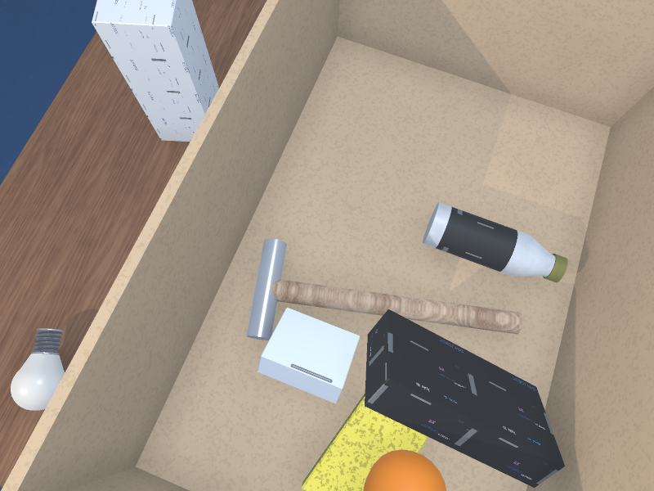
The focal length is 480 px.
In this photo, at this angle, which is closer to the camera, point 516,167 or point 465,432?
point 465,432

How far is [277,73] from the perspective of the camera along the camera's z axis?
1.567ft

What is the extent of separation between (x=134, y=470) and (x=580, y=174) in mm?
613

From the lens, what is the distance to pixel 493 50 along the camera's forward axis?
0.588 meters

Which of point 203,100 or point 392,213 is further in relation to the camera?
point 392,213

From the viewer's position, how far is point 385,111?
2.070 feet

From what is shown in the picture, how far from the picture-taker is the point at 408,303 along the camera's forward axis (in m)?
0.527

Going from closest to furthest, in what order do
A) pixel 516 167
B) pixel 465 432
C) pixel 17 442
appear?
pixel 465 432 → pixel 17 442 → pixel 516 167

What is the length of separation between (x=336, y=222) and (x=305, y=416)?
22.3 centimetres

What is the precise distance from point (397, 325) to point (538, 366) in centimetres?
19.3

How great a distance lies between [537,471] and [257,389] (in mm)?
281

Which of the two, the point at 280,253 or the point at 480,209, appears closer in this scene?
the point at 280,253

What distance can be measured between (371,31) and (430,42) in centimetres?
7.9

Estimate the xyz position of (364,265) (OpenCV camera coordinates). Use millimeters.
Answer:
(44, 23, 566)

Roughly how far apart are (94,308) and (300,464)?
28.5 cm

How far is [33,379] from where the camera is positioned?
0.476 m

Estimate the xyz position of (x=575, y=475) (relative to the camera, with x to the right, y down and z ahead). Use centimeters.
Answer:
(21.6, 20.0, 42.1)

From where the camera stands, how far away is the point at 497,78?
628 millimetres

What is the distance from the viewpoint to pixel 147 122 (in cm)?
62.2

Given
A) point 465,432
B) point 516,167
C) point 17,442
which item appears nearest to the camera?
point 465,432

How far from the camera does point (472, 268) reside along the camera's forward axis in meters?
0.567

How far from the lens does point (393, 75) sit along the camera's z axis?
648mm

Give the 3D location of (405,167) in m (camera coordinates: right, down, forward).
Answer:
(0.098, -0.098, 0.606)
